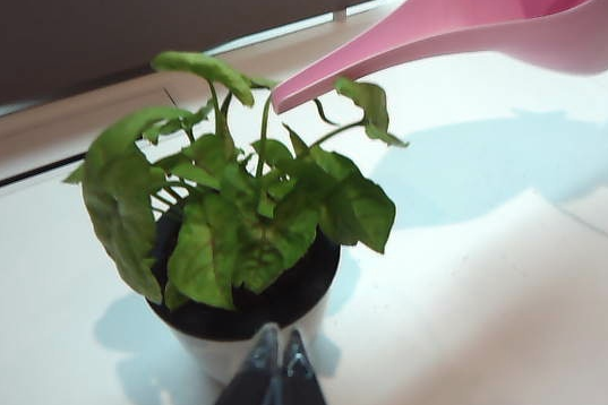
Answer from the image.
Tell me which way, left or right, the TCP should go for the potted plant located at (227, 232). Left
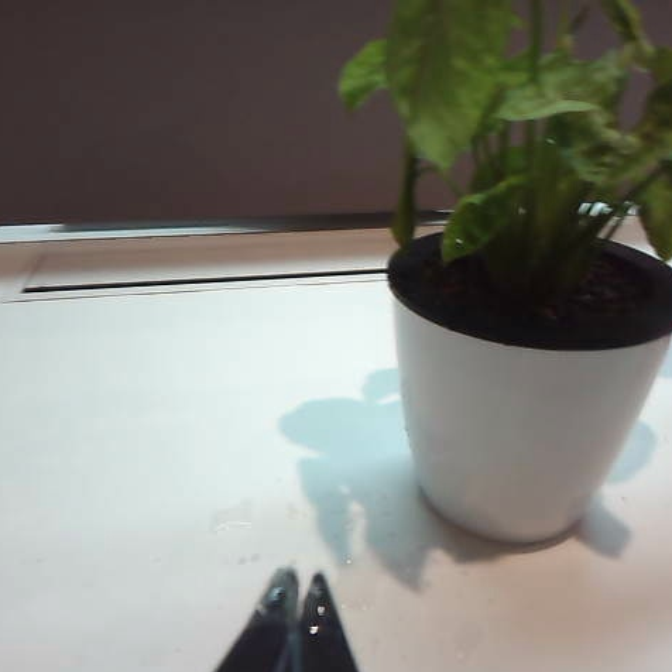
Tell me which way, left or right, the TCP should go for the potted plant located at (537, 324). Right
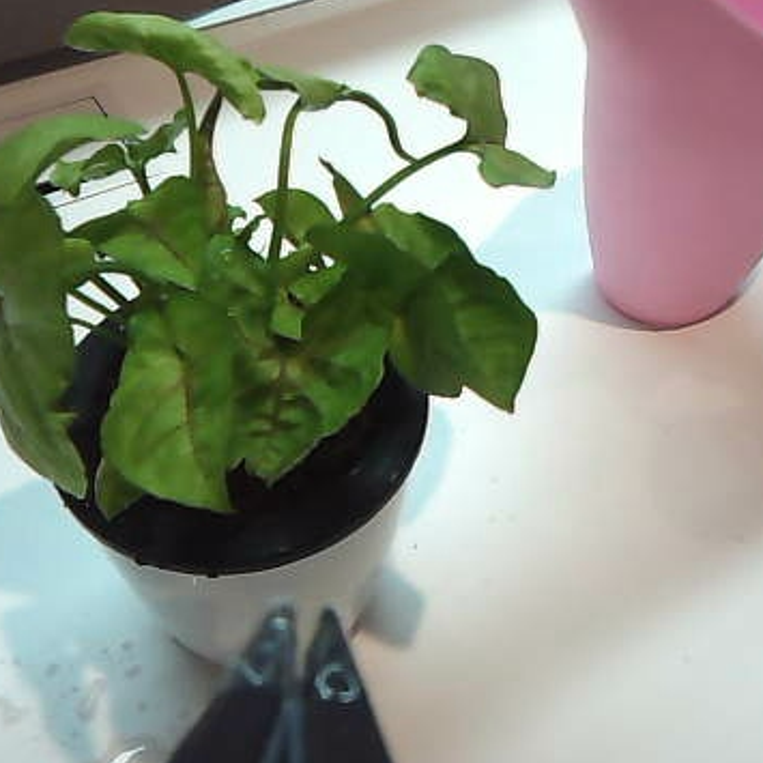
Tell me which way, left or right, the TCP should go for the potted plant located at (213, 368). Left
